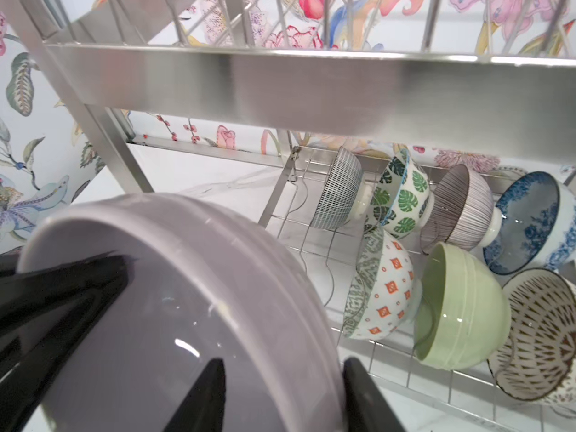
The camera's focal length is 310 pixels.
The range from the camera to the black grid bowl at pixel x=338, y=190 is 38 centimeters.
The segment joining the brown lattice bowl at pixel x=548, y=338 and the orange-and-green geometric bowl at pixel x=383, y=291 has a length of 16 centimeters.
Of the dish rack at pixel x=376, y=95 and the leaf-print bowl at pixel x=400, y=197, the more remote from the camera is the leaf-print bowl.
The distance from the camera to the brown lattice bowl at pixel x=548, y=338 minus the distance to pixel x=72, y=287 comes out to 19 centimeters.
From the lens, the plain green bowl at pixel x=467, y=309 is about 26 centimeters away.
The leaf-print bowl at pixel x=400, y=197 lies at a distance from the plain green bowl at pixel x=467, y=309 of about 13 centimeters.
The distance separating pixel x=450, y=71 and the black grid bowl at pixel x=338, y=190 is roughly 29 centimeters.
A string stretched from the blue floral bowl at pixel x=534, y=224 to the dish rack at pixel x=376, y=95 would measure 40 centimeters.
